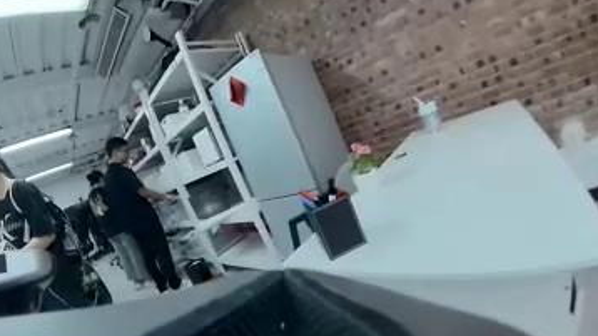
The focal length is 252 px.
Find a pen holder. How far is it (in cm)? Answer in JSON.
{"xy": [340, 226], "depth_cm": 50.1}
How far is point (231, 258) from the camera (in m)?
2.250
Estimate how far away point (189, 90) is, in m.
2.484
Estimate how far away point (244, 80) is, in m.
1.475
